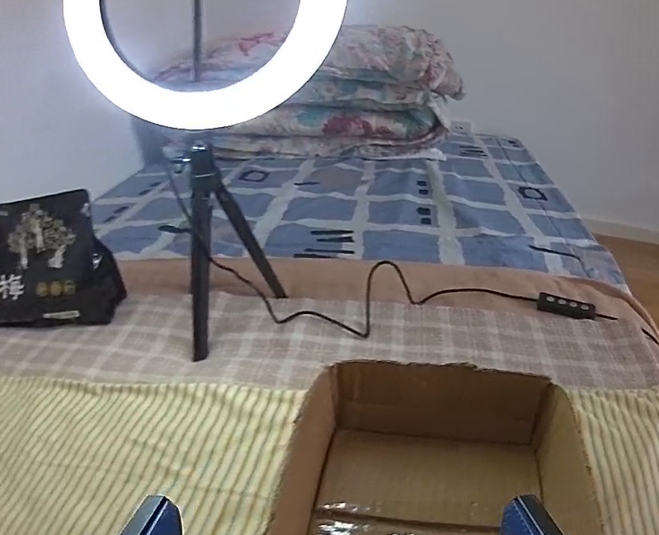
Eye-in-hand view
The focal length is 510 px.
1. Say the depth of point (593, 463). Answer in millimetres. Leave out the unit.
321
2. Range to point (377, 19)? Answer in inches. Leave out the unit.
57.4
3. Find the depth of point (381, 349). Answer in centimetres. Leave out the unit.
47.1
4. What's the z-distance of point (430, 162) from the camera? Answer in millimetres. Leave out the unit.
1165
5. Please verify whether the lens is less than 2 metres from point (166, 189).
Yes.
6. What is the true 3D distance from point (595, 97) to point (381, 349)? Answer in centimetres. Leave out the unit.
140.9
